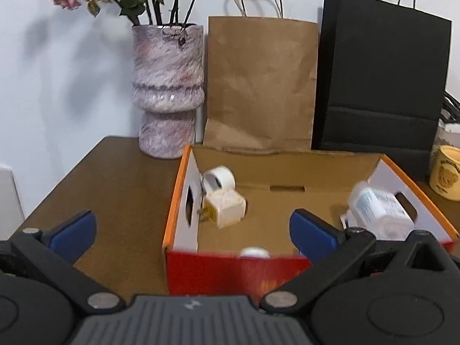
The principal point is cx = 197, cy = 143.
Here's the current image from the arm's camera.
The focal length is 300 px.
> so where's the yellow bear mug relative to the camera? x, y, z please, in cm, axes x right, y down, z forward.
48.1, 4.3, 40.6
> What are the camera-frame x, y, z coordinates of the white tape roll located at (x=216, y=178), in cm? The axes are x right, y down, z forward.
3.3, 5.9, 43.2
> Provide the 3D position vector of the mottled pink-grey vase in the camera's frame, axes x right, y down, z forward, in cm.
-4.0, -11.5, 48.5
